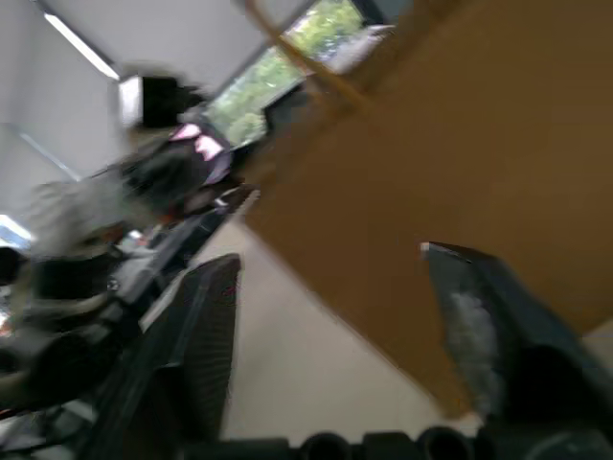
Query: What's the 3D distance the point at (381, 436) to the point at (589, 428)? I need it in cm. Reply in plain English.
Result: Around 3.0 centimeters.
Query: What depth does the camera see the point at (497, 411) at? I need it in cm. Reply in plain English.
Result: Estimated at 7.1 centimeters.
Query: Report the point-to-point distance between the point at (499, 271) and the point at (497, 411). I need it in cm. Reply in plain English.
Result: Estimated: 2.6 centimeters.
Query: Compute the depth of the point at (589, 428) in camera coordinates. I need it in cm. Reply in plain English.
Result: Roughly 5.5 centimeters.
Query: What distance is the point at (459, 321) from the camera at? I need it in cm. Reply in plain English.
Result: 8.3 centimeters from the camera.
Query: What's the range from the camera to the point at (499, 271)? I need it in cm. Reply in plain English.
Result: 7.3 centimeters, roughly.
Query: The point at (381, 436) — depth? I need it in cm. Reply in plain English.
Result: 5.6 centimeters, roughly.
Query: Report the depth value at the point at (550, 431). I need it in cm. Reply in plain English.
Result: Approximately 5.3 centimeters.
